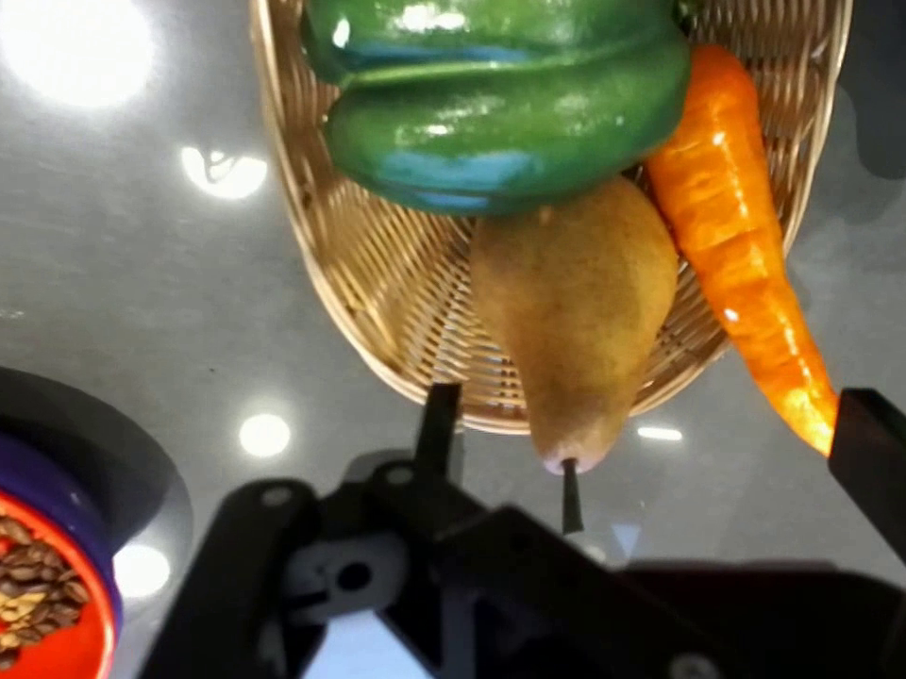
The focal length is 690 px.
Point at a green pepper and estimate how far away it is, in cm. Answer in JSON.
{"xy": [512, 95], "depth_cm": 14.8}
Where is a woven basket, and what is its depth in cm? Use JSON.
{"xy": [387, 253], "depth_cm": 22.3}
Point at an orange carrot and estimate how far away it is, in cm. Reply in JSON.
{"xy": [706, 168], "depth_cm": 19.1}
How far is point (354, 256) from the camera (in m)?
0.206
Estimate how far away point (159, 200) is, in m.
0.228
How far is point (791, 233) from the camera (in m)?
0.210
